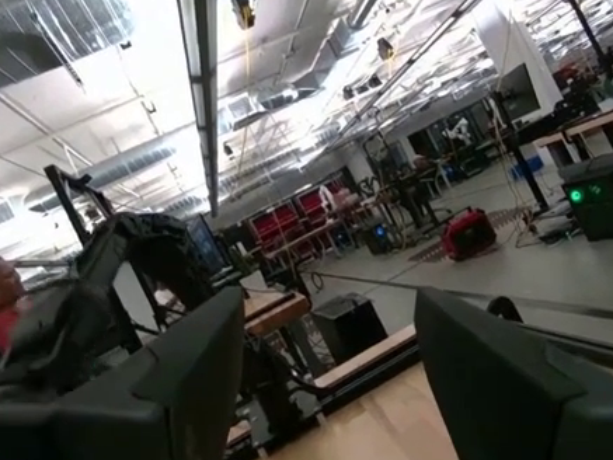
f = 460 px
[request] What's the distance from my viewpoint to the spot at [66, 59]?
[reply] 274.1 centimetres
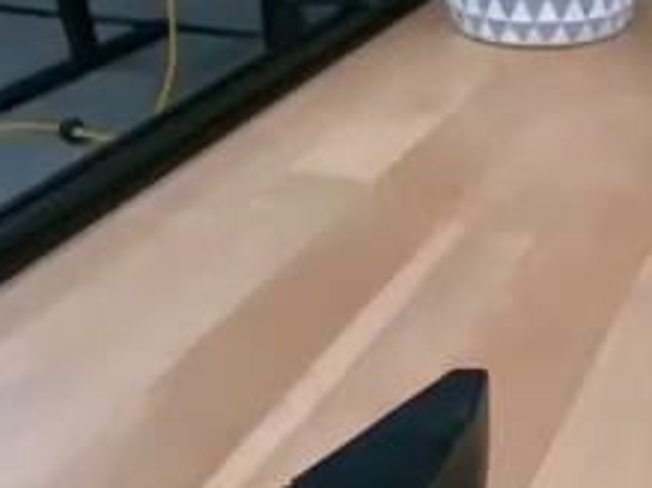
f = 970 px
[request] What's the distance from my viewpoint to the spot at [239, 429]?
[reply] 33.3 centimetres
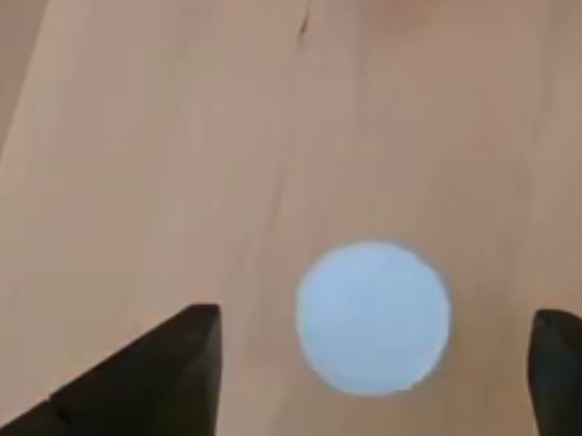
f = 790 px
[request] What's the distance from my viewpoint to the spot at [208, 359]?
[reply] 9.9 centimetres
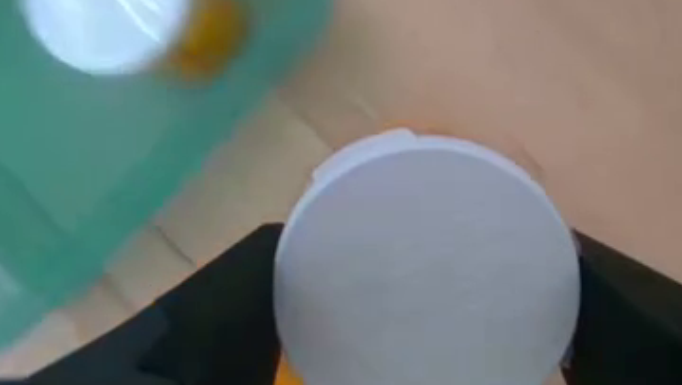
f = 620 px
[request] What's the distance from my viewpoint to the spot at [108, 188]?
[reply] 23.6 centimetres
